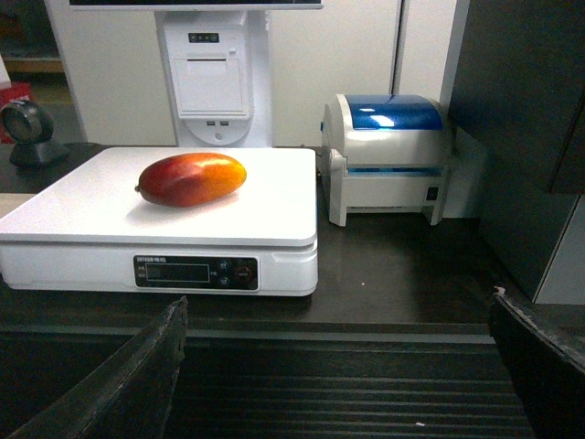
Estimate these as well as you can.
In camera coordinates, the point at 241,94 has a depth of 60.9 centimeters.
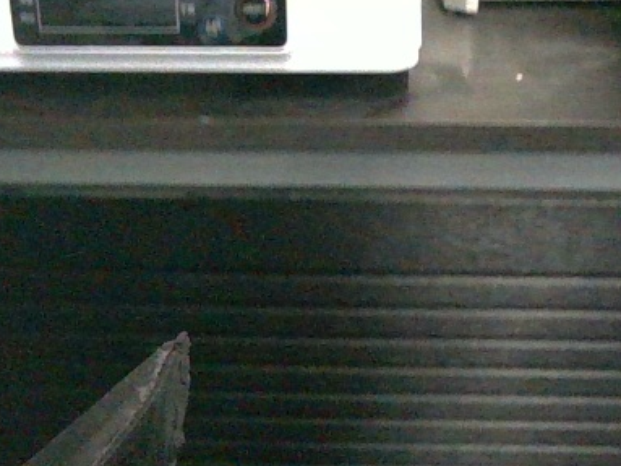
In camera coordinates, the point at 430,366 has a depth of 38.0 centimeters.
